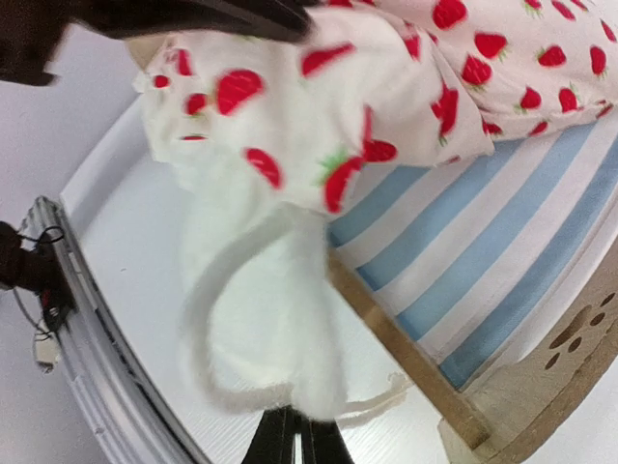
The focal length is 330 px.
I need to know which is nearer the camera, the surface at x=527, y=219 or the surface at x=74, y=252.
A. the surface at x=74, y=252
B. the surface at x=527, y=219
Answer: B
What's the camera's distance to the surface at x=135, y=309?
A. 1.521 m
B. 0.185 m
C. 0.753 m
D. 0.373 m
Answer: D
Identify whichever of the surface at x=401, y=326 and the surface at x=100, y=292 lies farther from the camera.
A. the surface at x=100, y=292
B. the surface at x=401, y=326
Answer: A
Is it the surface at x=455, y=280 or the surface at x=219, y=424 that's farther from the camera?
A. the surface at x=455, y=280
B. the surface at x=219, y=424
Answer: B
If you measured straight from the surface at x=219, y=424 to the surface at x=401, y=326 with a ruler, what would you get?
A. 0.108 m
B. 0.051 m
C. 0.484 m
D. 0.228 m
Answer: D
